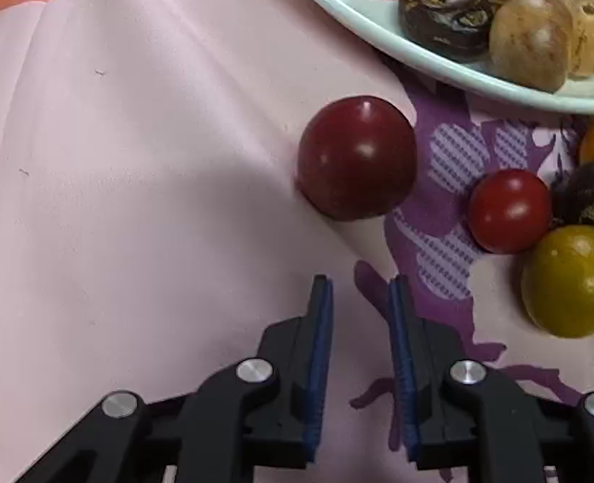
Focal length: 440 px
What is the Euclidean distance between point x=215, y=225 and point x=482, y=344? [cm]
Approximately 10.3 cm.
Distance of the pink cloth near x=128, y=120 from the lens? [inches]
Close to 6.4 in.
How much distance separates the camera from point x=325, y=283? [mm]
It's roughly 114 mm from the lens.
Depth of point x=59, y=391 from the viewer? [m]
Roughly 0.140 m from the viewpoint.
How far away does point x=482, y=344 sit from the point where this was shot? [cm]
Around 14.5 cm.
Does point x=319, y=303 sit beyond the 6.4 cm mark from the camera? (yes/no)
yes
